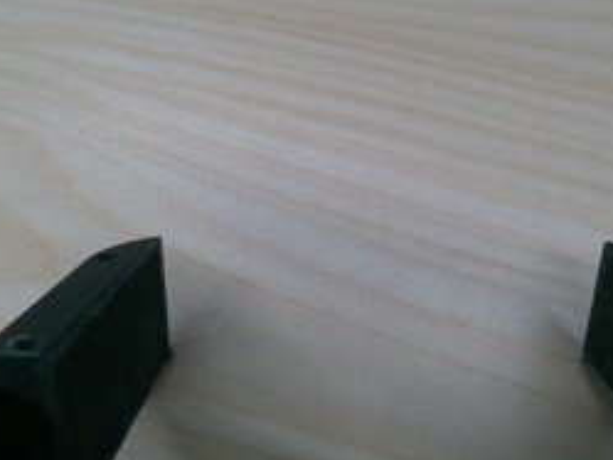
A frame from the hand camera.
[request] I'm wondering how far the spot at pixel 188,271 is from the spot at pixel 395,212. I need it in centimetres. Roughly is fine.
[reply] 5 cm
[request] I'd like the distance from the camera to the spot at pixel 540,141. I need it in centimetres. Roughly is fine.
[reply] 12 cm
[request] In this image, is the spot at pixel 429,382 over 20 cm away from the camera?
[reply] no
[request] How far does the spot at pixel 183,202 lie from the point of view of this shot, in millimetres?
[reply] 119 mm
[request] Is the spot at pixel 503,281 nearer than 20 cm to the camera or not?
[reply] yes
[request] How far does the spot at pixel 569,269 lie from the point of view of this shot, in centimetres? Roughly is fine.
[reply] 11 cm
